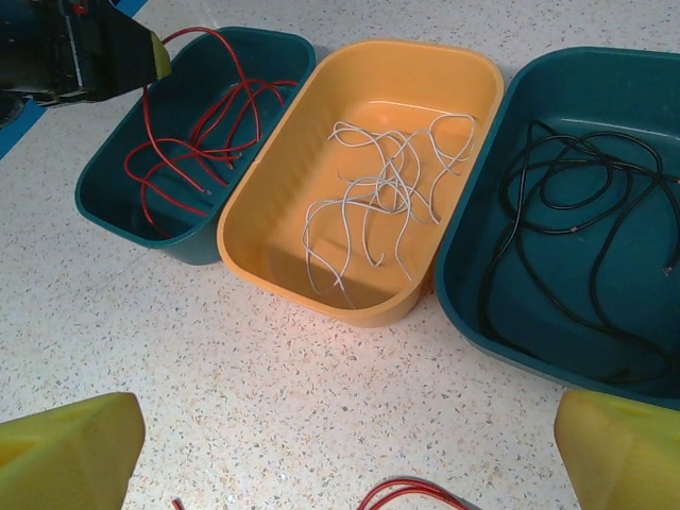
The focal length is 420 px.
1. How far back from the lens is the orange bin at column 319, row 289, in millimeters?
339
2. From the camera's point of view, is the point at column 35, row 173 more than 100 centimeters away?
no
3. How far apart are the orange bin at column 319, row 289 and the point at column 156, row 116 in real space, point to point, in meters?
0.26
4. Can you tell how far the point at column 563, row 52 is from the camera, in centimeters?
31
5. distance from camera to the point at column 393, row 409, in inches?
11
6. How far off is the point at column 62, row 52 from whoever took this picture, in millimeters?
260
